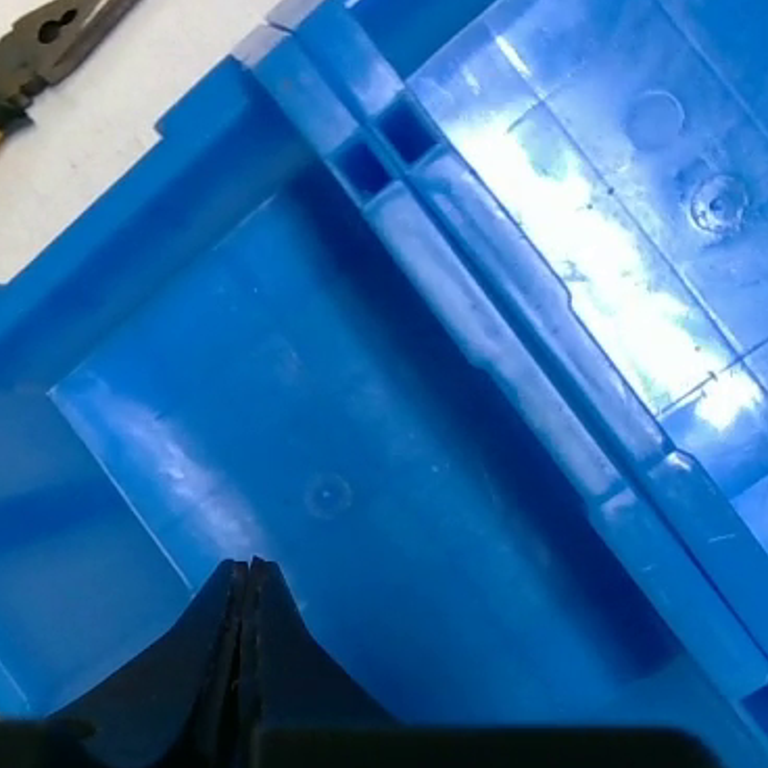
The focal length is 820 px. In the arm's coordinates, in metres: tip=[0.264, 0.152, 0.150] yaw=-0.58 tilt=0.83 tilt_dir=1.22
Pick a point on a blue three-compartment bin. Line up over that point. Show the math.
Blue three-compartment bin: at (514, 309)
Going straight down, the gripper lands at: (359, 504)
Gap right in the picture ~ 0.046 m
Gap up in the picture ~ 0.052 m
Picture right, in the arm's axes = (cos(yaw), sin(yaw)) = (cos(-0.58), sin(-0.58)) = (0.836, -0.548)
Picture up, in the arm's axes = (-sin(yaw), cos(yaw)) = (0.548, 0.836)
Move = gap right * picture right + gap up * picture up = 0.046 * (0.836, -0.548) + 0.052 * (0.548, 0.836) = (0.067, 0.018) m
Target = tip + move = (0.264, 0.152) + (0.067, 0.018) = (0.331, 0.170) m
Length of the move = sqrt(0.067**2 + 0.018**2) = 0.069 m
Lined up before moving (within 0.02 m)? 0.069 >= 0.02, so no
